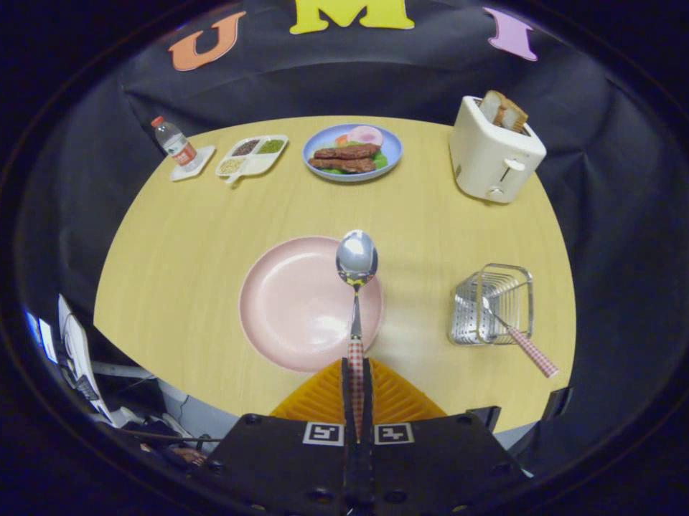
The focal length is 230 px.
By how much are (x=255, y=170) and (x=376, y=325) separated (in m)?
0.423

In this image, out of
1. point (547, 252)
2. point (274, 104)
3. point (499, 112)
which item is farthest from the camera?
point (274, 104)

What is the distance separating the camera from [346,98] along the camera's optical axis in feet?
1.783

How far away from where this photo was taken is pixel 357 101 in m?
0.550

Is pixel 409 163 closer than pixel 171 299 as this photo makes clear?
No

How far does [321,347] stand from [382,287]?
5.17 inches

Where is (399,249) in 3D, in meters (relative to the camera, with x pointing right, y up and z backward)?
(0.085, 0.015, -0.355)

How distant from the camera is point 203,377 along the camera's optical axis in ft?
0.890

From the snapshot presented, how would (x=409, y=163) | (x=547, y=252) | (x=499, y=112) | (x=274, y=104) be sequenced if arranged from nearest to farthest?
1. (x=499, y=112)
2. (x=547, y=252)
3. (x=409, y=163)
4. (x=274, y=104)

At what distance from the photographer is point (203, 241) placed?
1.261 ft

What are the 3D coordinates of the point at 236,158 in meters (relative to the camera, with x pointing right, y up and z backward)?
(-0.266, 0.276, -0.465)

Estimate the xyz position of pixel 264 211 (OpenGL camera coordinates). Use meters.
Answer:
(-0.150, 0.099, -0.406)

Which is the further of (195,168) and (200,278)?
(195,168)

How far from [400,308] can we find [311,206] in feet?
0.824

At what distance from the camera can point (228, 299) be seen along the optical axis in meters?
0.331

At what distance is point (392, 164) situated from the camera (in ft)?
1.310

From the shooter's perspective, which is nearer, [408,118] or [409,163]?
[409,163]

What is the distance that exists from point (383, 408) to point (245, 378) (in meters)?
0.283

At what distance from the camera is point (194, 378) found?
10.61 inches

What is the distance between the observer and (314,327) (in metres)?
0.303

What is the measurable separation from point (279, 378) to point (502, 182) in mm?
509

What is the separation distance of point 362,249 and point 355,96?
2.147ft

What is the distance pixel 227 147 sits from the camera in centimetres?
52.2
